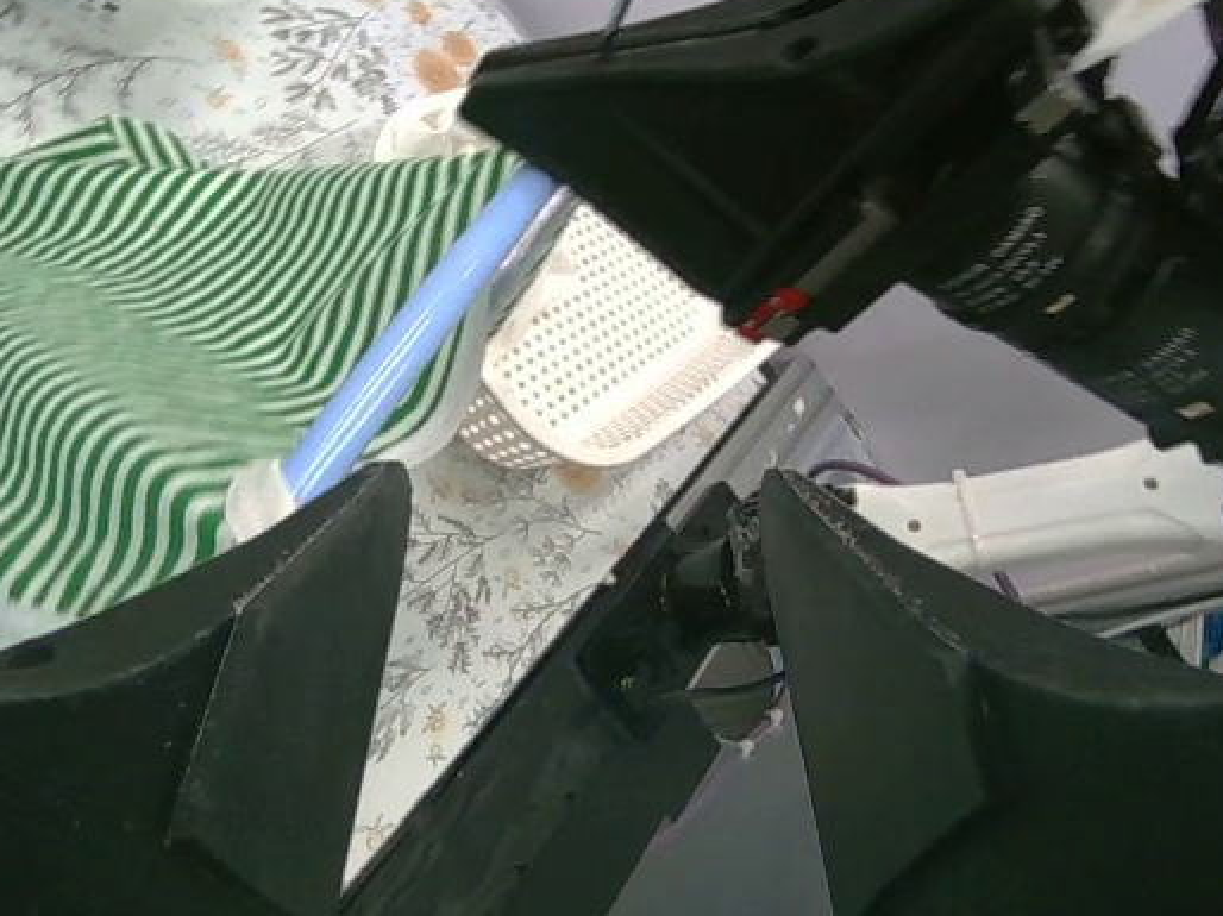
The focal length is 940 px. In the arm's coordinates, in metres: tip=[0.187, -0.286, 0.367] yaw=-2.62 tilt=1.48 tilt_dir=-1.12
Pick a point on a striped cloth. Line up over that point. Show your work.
Striped cloth: pixel (98, 267)
Going straight down, the gripper lands at: (47, 773)
Gap right in the image ≈ -0.052 m (as if seen from straight overhead; perspective puts the point's pixel right of the landing spot)
Gap up in the image ≈ 0.192 m
Image right, in the arm's axes = (cos(yaw), sin(yaw)) = (cos(-2.62), sin(-2.62)) = (-0.867, -0.498)
Image up, in the arm's axes = (-sin(yaw), cos(yaw)) = (0.498, -0.867)
Move = gap right · image right + gap up · image up = -0.052 · (-0.867, -0.498) + 0.192 · (0.498, -0.867) = (0.141, -0.141) m
Target = tip + move = (0.187, -0.286) + (0.141, -0.141) = (0.328, -0.427) m
Length of the move = √(0.141² + (-0.141)²) = 0.199 m
Lined up to begin with (within 0.02 m)? 0.199 ≥ 0.02, so no
